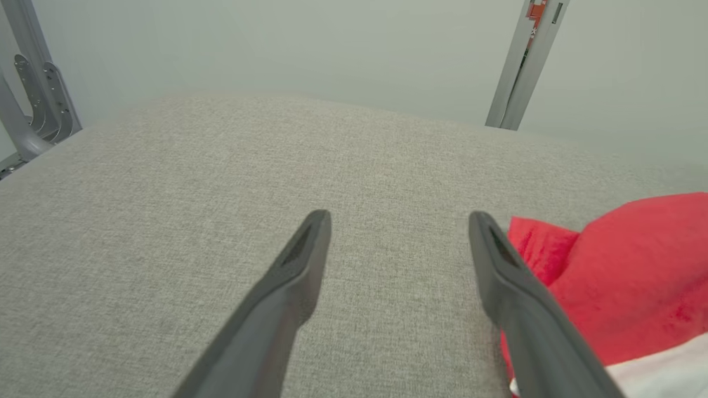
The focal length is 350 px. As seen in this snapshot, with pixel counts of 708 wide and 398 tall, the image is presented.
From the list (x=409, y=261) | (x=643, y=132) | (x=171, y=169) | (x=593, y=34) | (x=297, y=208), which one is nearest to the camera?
(x=409, y=261)

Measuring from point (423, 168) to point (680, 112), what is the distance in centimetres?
71.4

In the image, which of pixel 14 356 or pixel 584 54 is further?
pixel 584 54

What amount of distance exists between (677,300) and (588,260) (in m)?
0.055

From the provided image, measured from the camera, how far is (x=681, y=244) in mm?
187

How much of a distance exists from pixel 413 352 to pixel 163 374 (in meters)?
0.120

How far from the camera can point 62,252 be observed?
8.53 inches

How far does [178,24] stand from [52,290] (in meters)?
0.673

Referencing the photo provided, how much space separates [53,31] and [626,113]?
4.002 feet

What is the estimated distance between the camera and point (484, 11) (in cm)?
60.1

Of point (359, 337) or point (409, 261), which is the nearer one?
point (359, 337)

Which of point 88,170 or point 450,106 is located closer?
point 88,170

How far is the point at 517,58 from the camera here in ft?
2.097

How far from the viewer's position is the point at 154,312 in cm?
18.8

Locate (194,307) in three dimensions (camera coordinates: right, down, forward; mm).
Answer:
(-85, 58, 190)

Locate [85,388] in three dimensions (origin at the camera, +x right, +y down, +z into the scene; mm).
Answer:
(-120, 85, 158)

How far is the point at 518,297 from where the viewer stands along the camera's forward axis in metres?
0.072

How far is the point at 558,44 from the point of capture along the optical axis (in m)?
0.610

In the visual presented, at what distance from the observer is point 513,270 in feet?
0.257

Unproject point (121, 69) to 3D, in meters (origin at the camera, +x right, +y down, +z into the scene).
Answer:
(-0.506, -0.282, 0.786)

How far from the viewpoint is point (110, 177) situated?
0.913 ft

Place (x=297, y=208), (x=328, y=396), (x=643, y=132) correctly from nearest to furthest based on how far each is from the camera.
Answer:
(x=328, y=396) < (x=297, y=208) < (x=643, y=132)

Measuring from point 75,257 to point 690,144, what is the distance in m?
1.027
